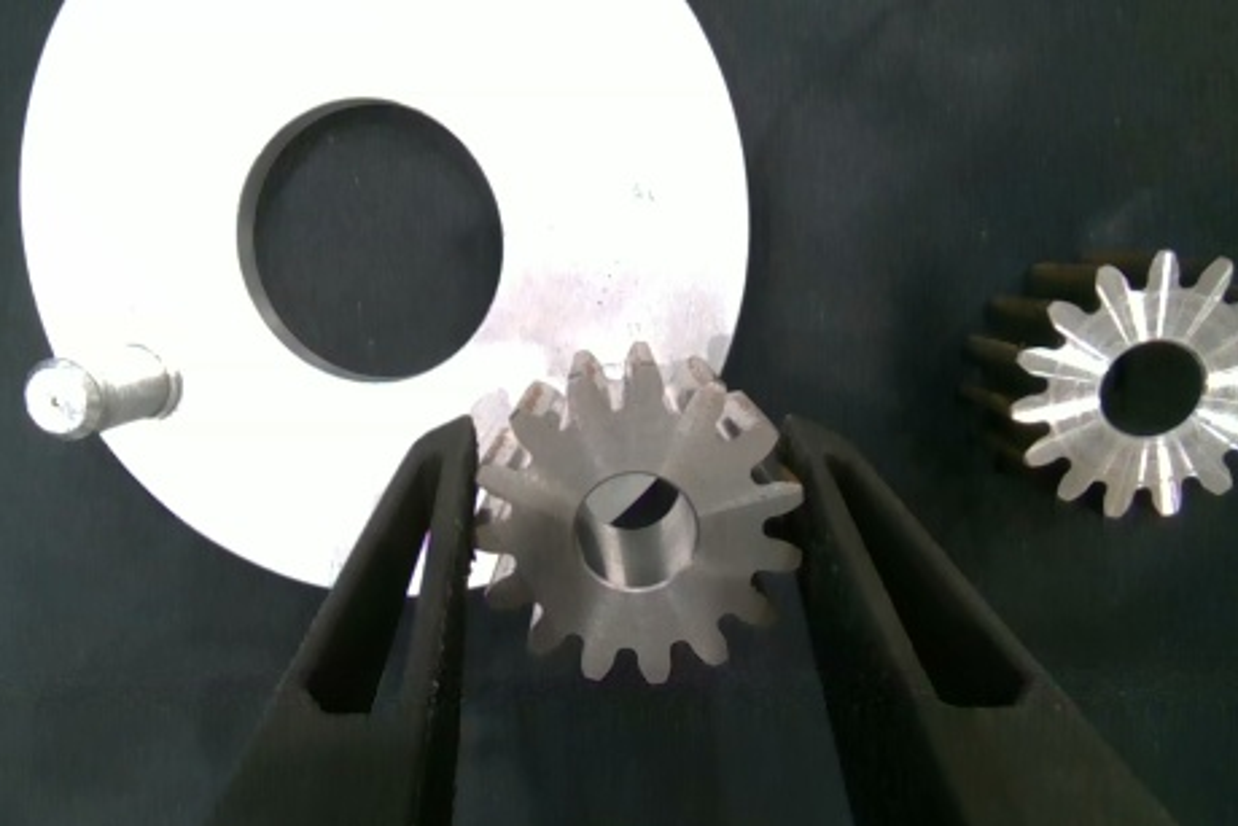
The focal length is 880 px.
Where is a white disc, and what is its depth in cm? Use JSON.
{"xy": [571, 84], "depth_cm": 15.0}
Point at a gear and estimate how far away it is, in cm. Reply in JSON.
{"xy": [649, 577], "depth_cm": 11.2}
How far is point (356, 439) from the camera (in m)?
0.17
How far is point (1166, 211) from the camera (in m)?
0.15
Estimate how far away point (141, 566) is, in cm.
19.2
